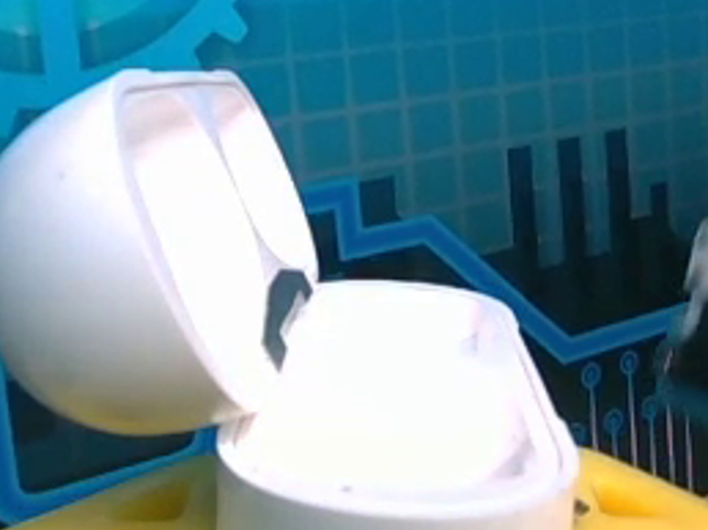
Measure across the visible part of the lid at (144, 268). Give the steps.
Real size ≈ 2.1 cm
Edges: (92, 90), (191, 427)
Size in the image = √((191 - 92)² + (427 - 90)²) = 351 px
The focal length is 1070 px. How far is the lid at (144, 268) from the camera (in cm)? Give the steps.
Depth = focal length · real size / size in the image = 1070 · 2.1 / 351 = 6.4 cm
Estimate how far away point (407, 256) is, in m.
0.671
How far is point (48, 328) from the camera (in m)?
0.060
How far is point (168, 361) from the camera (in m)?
0.060
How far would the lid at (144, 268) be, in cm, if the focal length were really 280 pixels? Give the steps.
Depth = focal length · real size / size in the image = 280 · 2.1 / 351 = 1.7 cm
